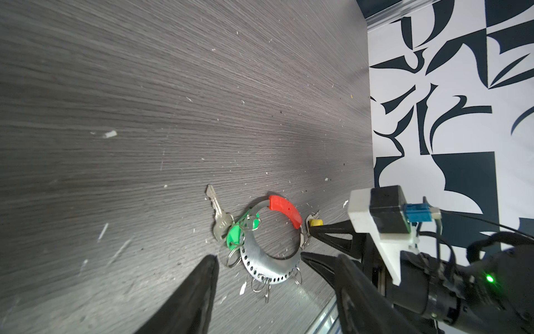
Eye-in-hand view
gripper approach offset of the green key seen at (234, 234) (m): 0.08
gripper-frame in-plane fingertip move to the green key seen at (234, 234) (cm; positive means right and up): (-4, -6)
